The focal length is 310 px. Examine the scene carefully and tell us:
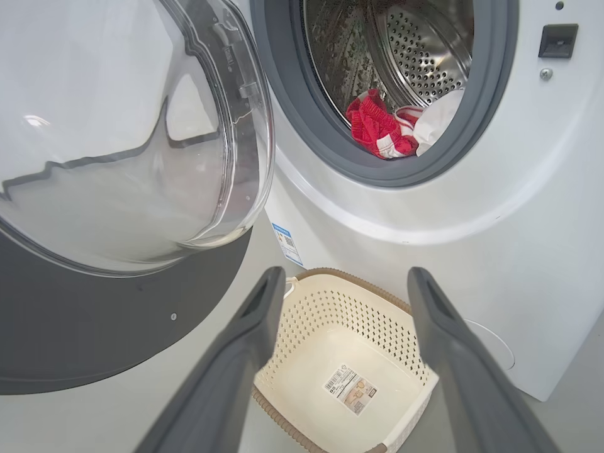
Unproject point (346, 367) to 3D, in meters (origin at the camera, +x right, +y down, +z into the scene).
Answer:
(0.082, 0.263, 0.548)

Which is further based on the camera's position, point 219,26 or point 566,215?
point 219,26

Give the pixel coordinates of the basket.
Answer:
(336, 315)

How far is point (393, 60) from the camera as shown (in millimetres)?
718

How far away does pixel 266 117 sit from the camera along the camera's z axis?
368 mm

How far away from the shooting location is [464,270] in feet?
1.21

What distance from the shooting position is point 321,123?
0.51 metres

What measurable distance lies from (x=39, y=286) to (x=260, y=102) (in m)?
0.26

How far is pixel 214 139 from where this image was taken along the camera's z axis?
12.39 inches

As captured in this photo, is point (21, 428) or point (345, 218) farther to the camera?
point (21, 428)

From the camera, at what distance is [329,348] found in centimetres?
59.3

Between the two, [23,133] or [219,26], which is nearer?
[23,133]

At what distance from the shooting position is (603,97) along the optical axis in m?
0.19

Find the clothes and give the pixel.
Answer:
(374, 125)

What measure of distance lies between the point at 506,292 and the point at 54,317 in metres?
0.44

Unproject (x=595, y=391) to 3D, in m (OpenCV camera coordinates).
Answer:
(0.455, 0.255, 0.400)

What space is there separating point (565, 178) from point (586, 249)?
2.85 inches

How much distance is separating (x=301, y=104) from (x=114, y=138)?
0.31m

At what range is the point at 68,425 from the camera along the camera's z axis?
0.60m
